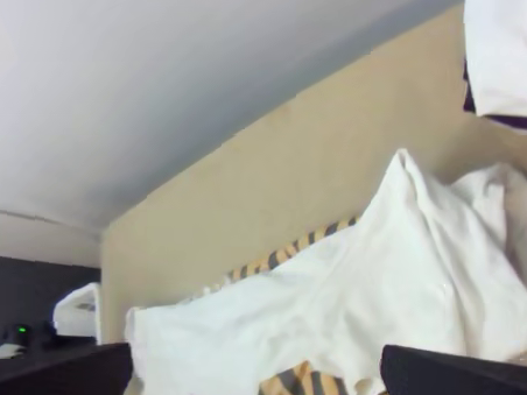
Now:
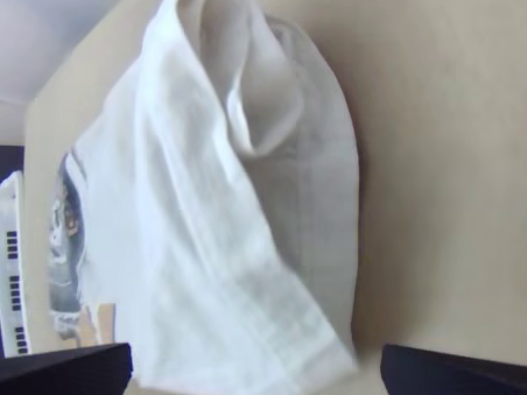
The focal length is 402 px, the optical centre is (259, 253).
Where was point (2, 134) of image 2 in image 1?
[52, 253]
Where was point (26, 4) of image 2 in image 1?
[110, 147]
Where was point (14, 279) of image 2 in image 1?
hidden
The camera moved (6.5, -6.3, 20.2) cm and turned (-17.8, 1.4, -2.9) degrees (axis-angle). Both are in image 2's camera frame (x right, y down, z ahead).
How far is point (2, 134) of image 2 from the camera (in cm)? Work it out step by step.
In image 1: (52, 253)
Lens distortion: too large to triangulate
Depth ≈ 124.1 cm
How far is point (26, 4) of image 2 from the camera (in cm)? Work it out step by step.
In image 1: (110, 147)
Lens distortion: too large to triangulate
Depth ≈ 48.7 cm
